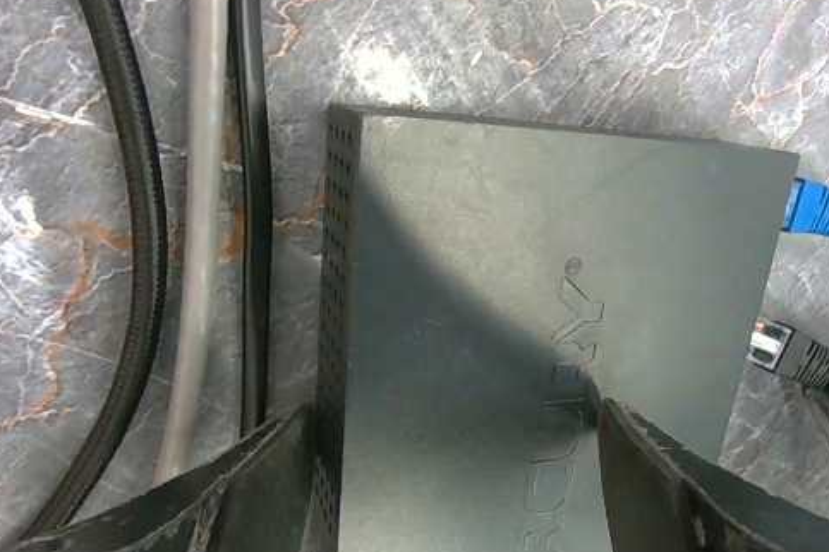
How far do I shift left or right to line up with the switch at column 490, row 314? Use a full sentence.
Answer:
The arm's lateral step to align the jaws with the switch at column 490, row 314 is 6 mm to the right.
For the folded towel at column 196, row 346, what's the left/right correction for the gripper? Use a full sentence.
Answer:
I can't find the folded towel in this picture.
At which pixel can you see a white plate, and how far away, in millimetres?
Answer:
This image doesn't seem to have a white plate in it.
